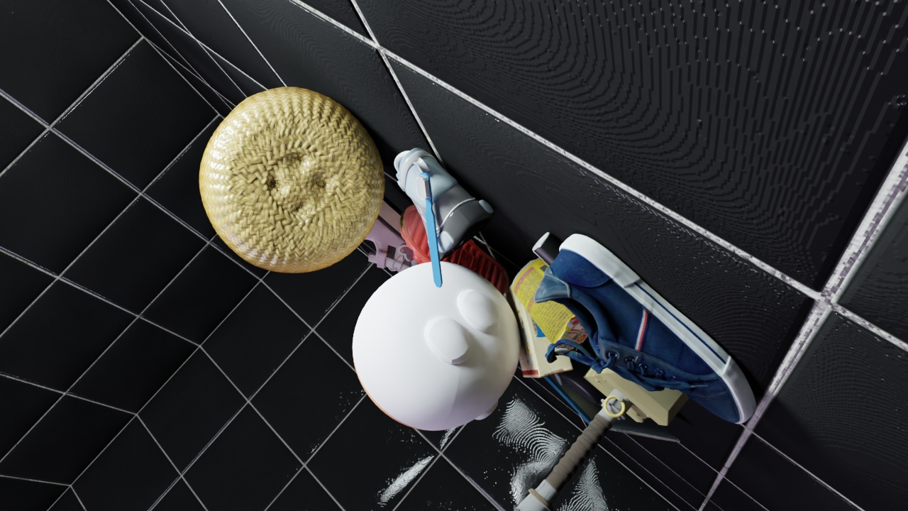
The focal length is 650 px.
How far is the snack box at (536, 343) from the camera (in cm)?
106.1
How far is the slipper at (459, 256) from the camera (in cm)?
115.4
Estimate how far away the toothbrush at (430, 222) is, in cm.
87.4
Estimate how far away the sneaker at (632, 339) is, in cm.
74.6
